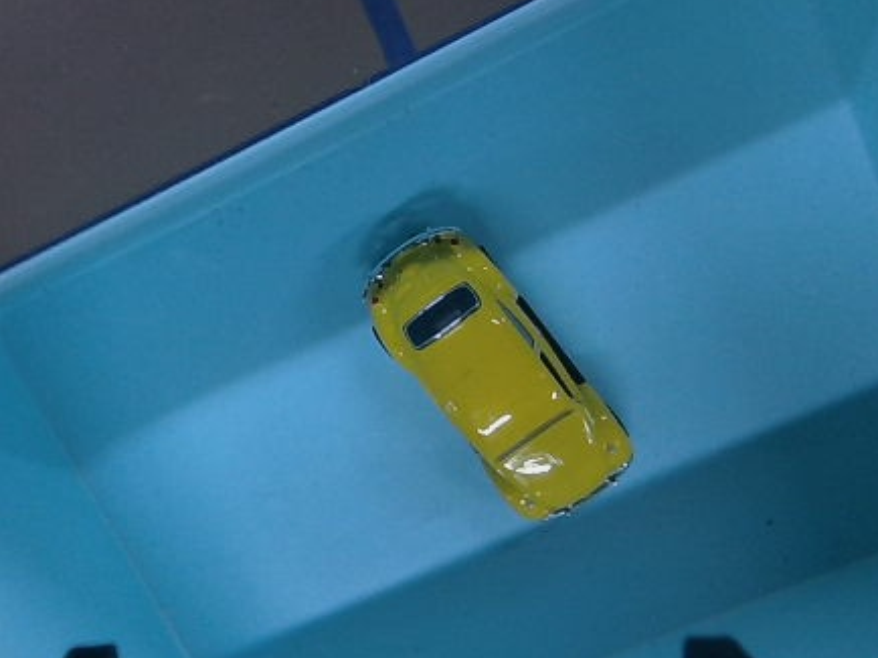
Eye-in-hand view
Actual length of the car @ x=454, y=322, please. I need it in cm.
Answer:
Roughly 10.7cm.
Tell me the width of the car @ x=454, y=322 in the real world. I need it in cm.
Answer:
Roughly 4.5cm.
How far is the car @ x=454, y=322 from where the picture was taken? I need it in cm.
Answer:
Roughly 29.7cm.
